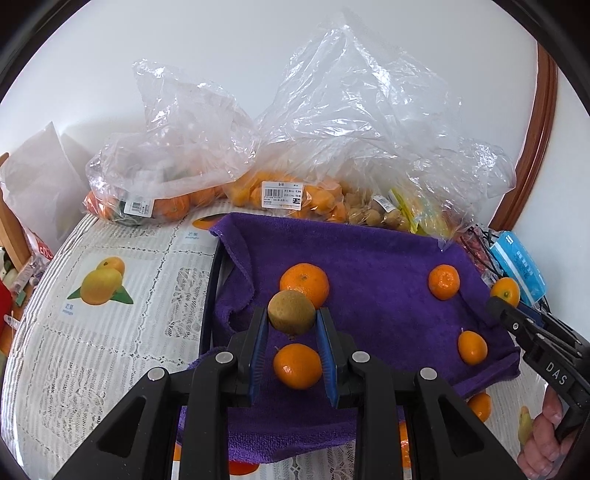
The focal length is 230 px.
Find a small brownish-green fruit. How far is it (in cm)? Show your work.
Pixel: (291, 312)
Opposite edges: (274, 295), (308, 330)
Size in the image = √((308 - 274)² + (330 - 295)²) = 49 px
Actual size ≈ 2.6 cm
Distance from the camera = focal length · actual size / size in the image = 230 · 2.6 / 49 = 12.2 cm
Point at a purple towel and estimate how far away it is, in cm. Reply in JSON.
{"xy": [368, 266], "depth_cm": 26.2}
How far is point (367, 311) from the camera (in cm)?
21.0
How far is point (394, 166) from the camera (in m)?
0.249
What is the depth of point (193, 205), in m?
0.281
